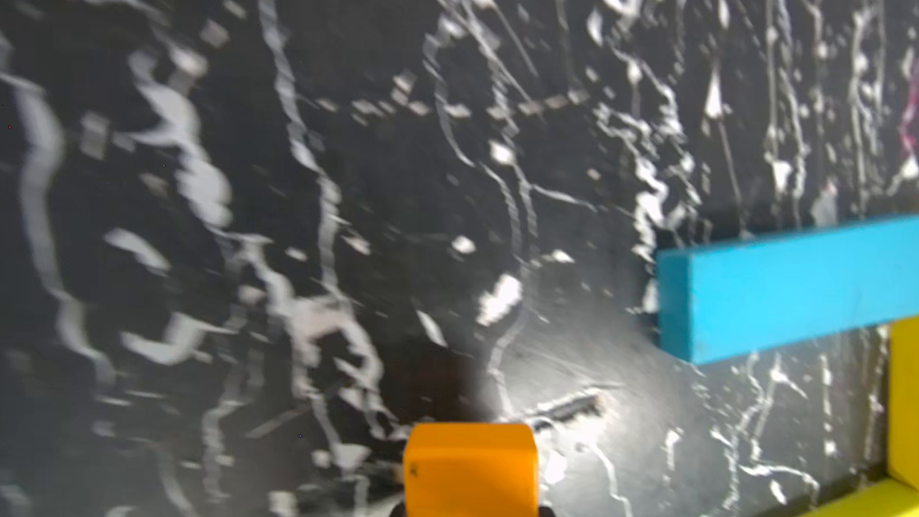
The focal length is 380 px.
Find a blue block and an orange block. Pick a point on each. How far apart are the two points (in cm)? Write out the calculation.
Blue block: pixel (780, 288), depth ≈ 10.6 cm
Orange block: pixel (471, 465), depth ≈ 7.6 cm
Difference across the image ≈ 9.2 cm
Depth difference = 10.6 - 7.6 = 3.0 cm
Distance = sqrt(difference across the image^2 + depth difference^2) = sqrt(9.2^2 + 3.0^2) = 9.7 cm
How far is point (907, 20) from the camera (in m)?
0.118
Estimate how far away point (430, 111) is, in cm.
9.4
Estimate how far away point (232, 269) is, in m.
0.090
